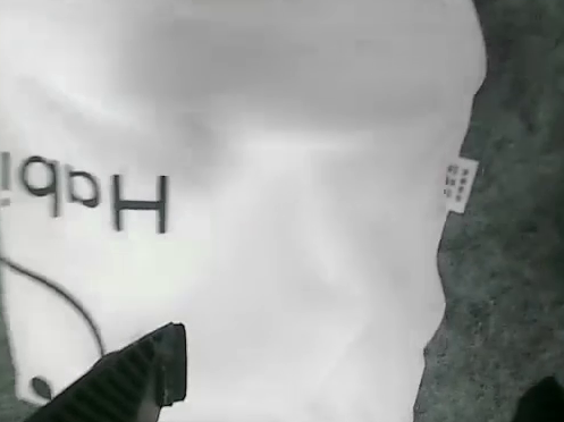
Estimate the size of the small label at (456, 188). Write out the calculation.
Real size ~ 1.8 cm
Endpoints: (451, 211), (465, 158)
Apparent size = sqrt((465 - 451)**2 + (211 - 158)**2) = 55 px
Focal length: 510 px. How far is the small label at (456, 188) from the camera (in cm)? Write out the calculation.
Distance = focal length * real size / apparent size = 510 * 1.8 / 55 = 16.7 cm
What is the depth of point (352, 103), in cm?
15.6
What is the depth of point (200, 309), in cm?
18.5
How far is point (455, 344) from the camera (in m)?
0.196
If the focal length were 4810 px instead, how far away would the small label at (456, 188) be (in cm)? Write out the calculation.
Distance = focal length * real size / apparent size = 4810 * 1.8 / 55 = 157.4 cm
